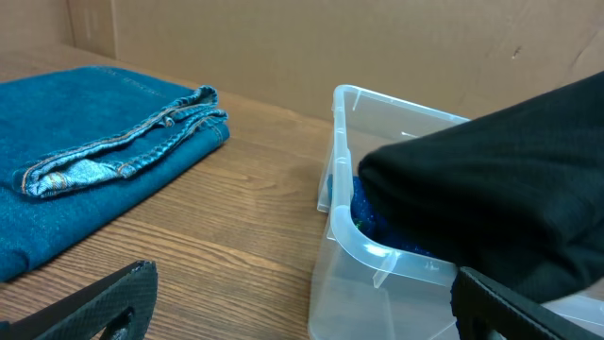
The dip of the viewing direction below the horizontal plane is 32°.
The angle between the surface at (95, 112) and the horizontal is 1°.
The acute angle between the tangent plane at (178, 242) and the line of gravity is 90°.
